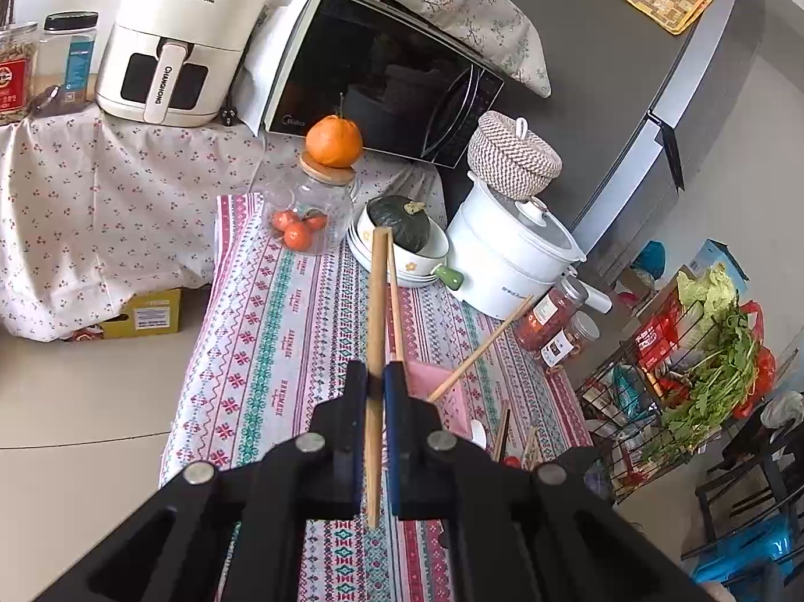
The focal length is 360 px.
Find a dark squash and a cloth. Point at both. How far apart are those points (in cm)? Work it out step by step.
Dark squash: at (395, 211), depth ≈ 51.9 cm
Cloth: at (488, 17), depth ≈ 48.1 cm
Difference across the image ≈ 40.3 cm
Depth difference = 51.9 - 48.1 = 3.8 cm
Total distance = √(difference across the image² + depth difference²) = √(40.3² + 3.8²) = 40.5 cm
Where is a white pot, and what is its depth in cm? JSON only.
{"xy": [511, 250], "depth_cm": 52.0}
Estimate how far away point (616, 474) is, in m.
0.532
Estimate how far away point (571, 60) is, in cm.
65.1
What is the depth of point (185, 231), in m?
0.591
